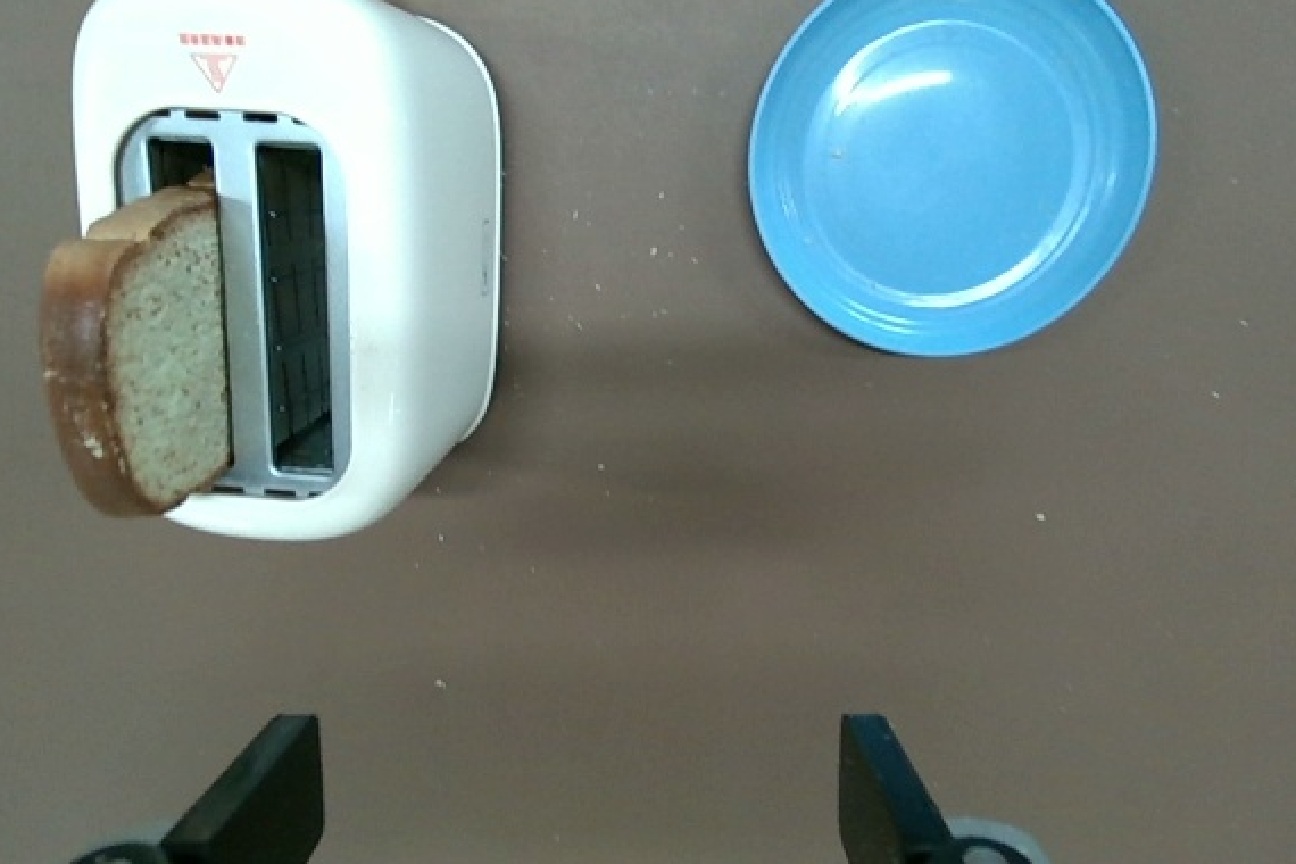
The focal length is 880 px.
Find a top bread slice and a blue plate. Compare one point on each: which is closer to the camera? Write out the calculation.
Top bread slice: pixel (135, 355), depth ~ 28.4 cm
Blue plate: pixel (953, 153), depth ~ 45.4 cm
Comparison: 28.4 < 45.4
Closer: top bread slice
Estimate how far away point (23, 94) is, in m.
0.481
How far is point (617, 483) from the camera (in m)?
0.520
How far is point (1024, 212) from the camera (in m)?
0.458
